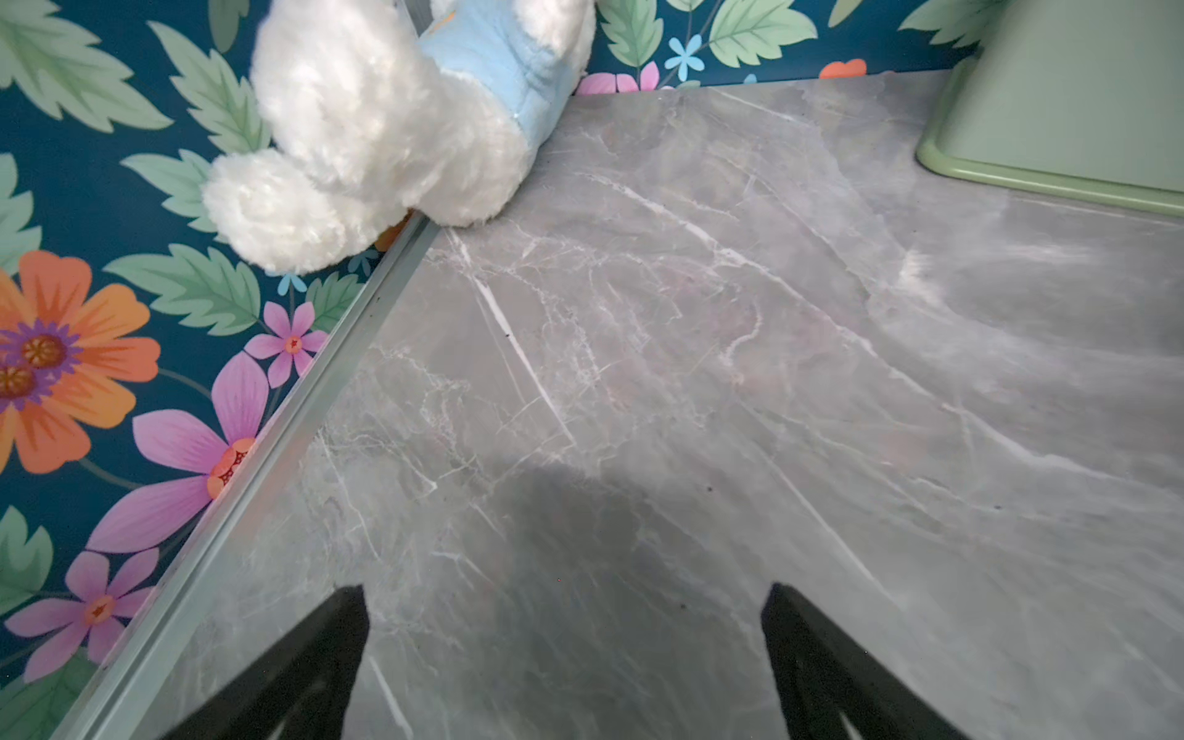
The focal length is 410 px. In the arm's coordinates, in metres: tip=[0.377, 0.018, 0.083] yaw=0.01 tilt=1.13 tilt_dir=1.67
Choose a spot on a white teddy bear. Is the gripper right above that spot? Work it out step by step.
White teddy bear: at (383, 127)
Spot straight below the gripper: (610, 645)
Gap right in the picture ≈ -0.094 m
Gap up in the picture ≈ 0.207 m
Picture right, in the arm's axes = (cos(yaw), sin(yaw)) = (cos(0.01), sin(0.01)) = (1.000, 0.010)
Picture up, in the arm's axes = (-sin(yaw), cos(yaw)) = (-0.010, 1.000)
Move = gap right × picture right + gap up × picture up = -0.094 × (1.000, 0.010) + 0.207 × (-0.010, 1.000) = (-0.096, 0.206) m
Goal = tip + move = (0.377, 0.018) + (-0.096, 0.206) = (0.281, 0.224) m
Length of the move = √((-0.096)² + 0.206²) = 0.227 m
Lined up (within 0.02 m)? 0.227 ≥ 0.02, so no
